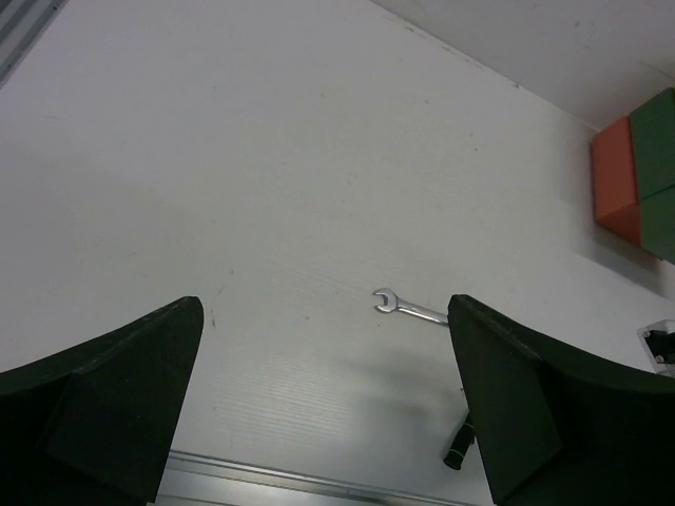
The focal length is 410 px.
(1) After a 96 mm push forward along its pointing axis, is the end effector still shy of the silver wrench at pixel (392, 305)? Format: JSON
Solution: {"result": true}
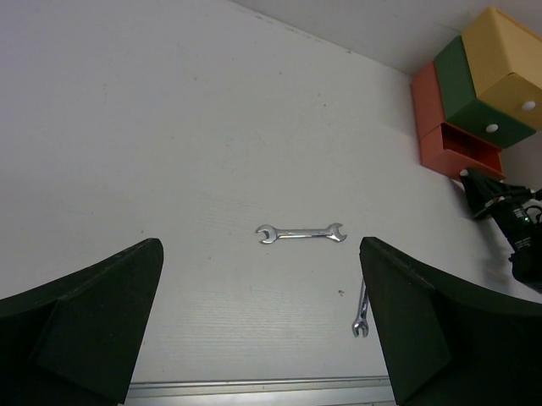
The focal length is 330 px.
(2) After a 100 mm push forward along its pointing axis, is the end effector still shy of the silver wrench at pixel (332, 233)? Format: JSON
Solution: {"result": true}
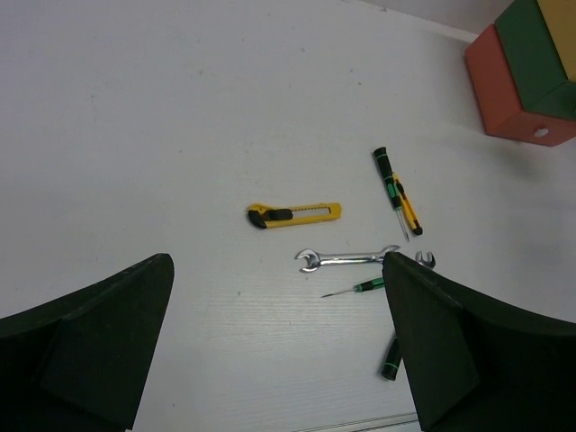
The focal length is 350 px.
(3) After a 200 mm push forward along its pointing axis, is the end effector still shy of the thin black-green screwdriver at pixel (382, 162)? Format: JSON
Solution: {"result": true}
